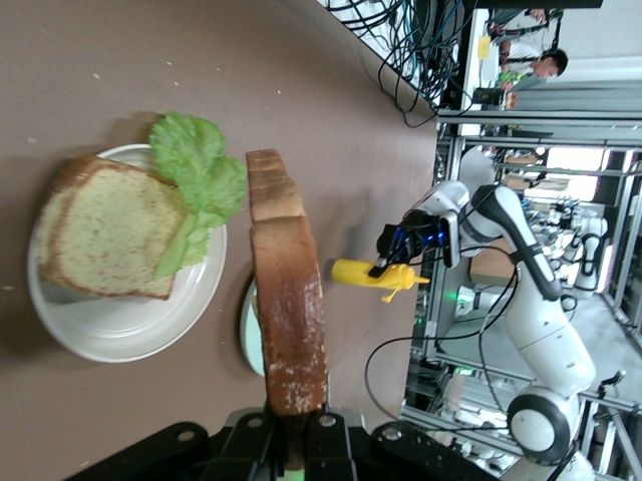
How far is the point at (382,65) from me, looking through this camera? Use a full sentence.

Relative to the camera, the point at (382,65) sits at a depth of 87 cm.

Depth to the point at (425,210), please. Use a full sentence.

The distance between the lens and the point at (425,210) is 85 cm.

From this vantage point, how far off is the point at (342,88)? Use a full sentence.

As far as I can tell, the point at (342,88) is 71 cm from the camera.

Depth estimate for the point at (43,317), please. Use a full sentence.

The photo places the point at (43,317) at a depth of 29 cm.

How far does the point at (245,132) lie from the point of view of this shot? Use a full sentence.

The camera is separated from the point at (245,132) by 49 cm.

What's the range from the camera to the point at (87,50)? Use a full sentence.

From the lens, the point at (87,50) is about 31 cm away.

